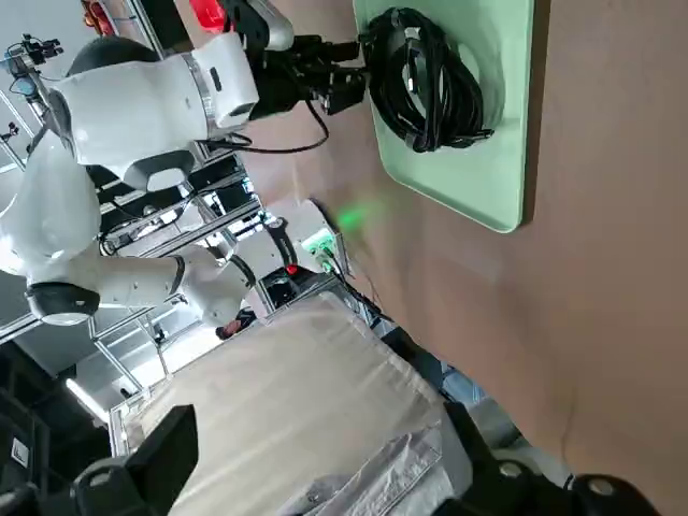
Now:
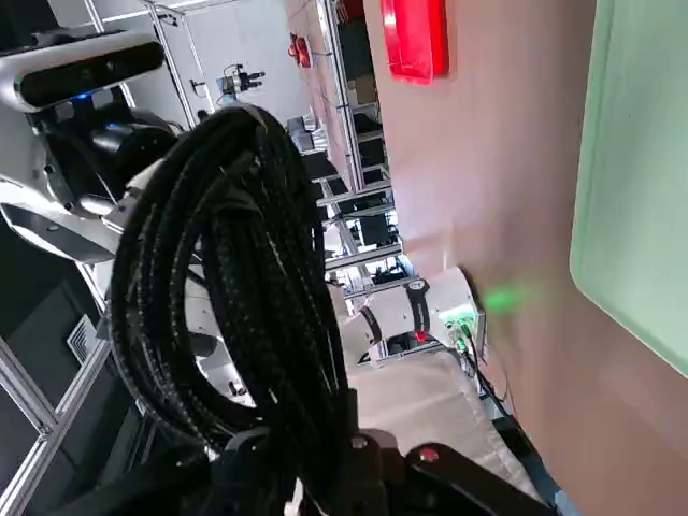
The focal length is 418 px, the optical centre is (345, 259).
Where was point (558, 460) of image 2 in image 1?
[420, 330]
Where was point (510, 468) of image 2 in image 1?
[401, 368]
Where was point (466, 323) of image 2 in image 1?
[326, 245]
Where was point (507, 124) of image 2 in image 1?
hidden
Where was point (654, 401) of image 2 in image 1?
[458, 247]
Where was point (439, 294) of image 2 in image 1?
[297, 227]
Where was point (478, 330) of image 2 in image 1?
[339, 249]
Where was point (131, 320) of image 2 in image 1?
moved
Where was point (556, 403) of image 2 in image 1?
[406, 284]
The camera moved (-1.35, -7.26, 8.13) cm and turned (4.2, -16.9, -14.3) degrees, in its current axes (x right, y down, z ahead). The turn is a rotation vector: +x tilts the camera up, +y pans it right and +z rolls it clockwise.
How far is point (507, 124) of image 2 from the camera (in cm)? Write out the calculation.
Same point in image 1: hidden, so can't triangulate
Depth: about 63.5 cm
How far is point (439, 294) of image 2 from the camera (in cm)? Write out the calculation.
Same point in image 1: (297, 227)
Lens distortion: small
Corrected for the turn = (297, 227) rotated by (-4.2, 16.9, 14.3) degrees = (426, 262)
Parallax in y = 262 - 294 = -32 px
Pixels from centre = 262 - 259 = 3 px
Depth = (focal length * move down - pixels from centre * move ahead) / parallax = (418 * (-7.26) - 3 * 8.13) / (-32) = (-3034.68 - 24.39) / (-32) = -3059.07 / (-32) = 95.6 cm
